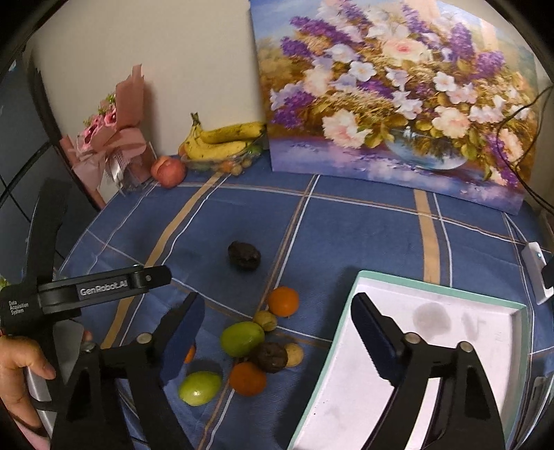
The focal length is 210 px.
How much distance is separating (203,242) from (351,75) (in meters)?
0.375

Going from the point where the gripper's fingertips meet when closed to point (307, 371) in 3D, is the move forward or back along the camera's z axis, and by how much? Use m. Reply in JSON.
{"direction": "forward", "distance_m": 0.063}

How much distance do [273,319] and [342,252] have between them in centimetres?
12.8

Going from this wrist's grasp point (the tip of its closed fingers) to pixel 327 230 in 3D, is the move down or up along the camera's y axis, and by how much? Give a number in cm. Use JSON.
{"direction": "up", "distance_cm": 4.7}

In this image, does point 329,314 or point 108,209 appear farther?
point 108,209

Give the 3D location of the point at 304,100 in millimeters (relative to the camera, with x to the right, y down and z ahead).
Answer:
(51, -243, 316)

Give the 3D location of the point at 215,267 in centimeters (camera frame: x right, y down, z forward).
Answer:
(-8.9, 4.3, 30.0)

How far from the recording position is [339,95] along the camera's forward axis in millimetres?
288

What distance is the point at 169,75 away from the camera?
0.398 metres

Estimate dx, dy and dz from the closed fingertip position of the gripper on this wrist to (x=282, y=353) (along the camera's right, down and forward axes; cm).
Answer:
(0.5, 6.9, 4.4)

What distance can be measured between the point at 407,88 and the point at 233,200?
1.228 feet

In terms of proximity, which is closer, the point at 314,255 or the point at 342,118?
the point at 314,255

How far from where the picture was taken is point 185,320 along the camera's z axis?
3.20 inches

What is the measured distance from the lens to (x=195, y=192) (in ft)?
1.427

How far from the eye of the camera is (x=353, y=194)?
1.138 ft

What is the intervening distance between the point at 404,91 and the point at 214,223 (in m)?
0.399

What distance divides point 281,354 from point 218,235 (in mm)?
223

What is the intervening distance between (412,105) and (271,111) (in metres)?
0.256

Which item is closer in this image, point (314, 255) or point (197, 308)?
point (197, 308)

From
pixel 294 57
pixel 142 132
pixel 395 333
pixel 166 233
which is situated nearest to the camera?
pixel 395 333

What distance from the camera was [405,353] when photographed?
0.061 metres

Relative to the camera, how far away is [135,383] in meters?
0.043

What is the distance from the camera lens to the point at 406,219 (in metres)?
0.288

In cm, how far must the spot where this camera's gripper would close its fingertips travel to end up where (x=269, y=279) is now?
14.6

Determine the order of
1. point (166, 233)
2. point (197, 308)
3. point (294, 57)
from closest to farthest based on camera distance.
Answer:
point (197, 308), point (294, 57), point (166, 233)

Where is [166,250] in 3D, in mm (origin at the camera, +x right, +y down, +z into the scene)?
(-195, 22, 341)

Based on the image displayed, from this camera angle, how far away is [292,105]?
331 millimetres
